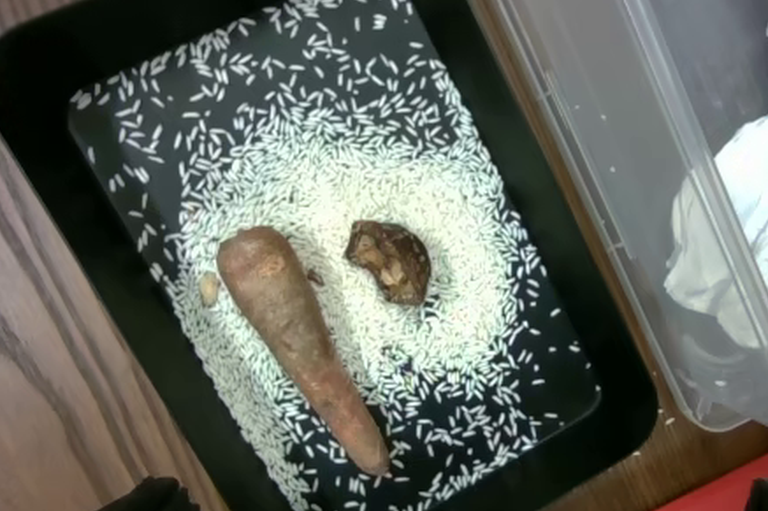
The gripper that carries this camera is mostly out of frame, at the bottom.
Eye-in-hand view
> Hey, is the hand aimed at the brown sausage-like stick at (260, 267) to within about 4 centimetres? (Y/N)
N
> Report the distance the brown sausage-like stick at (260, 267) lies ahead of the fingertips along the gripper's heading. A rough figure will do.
Roughly 15 centimetres ahead of the tips.
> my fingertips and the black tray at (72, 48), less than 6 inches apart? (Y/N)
N
